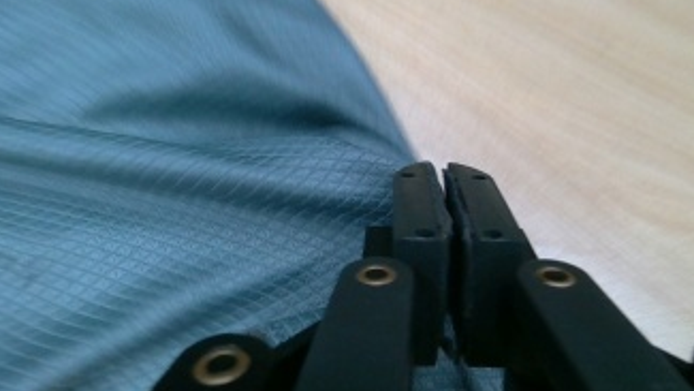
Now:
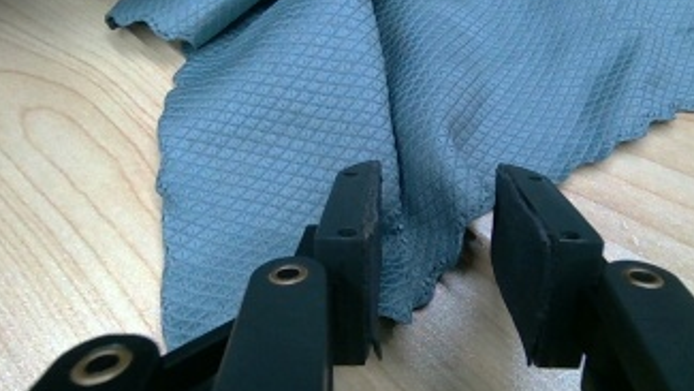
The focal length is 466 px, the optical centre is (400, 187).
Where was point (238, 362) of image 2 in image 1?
on the gripper
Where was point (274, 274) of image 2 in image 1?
on the gripper
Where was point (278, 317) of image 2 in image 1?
on the gripper
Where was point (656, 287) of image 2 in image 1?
on the gripper
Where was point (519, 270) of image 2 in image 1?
on the gripper
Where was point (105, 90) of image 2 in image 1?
out of view
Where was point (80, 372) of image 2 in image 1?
on the gripper
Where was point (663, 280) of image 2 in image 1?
on the gripper
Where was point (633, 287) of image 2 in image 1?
on the gripper
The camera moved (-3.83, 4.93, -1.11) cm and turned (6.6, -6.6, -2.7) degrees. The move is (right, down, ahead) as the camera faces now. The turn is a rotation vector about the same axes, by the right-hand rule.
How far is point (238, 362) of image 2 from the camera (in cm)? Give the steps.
Same point in image 1: it moves with the camera, so can't triangulate
Depth by eye ≈ 5.2 cm
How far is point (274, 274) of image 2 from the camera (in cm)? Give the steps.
Same point in image 1: it moves with the camera, so can't triangulate
Depth by eye ≈ 6.7 cm
